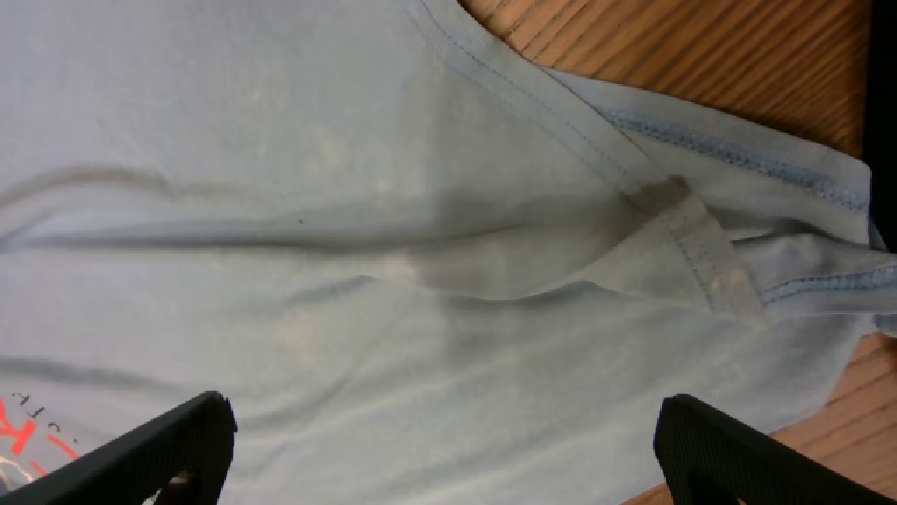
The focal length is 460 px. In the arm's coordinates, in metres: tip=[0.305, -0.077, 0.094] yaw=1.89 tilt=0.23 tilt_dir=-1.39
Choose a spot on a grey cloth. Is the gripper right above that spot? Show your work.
Grey cloth: at (428, 240)
Going straight down, the gripper lands at: (501, 245)
Offset right in the picture ~ -0.031 m
Offset up in the picture ~ -0.002 m
Picture right, in the arm's axes = (cos(yaw), sin(yaw)) = (cos(1.89), sin(1.89)) = (-0.314, 0.949)
Picture up, in the arm's axes = (-sin(yaw), cos(yaw)) = (-0.949, -0.314)
Move = offset right * picture right + offset up * picture up = -0.031 * (-0.314, 0.949) + (-0.002) * (-0.949, -0.314) = (0.012, -0.029) m
Target = tip + move = (0.305, -0.077) + (0.012, -0.029) = (0.317, -0.106) m
Length of the move = sqrt(0.012**2 + (-0.029)**2) = 0.031 m
Lined up (within 0.02 m)? 0.031 >= 0.02, so no
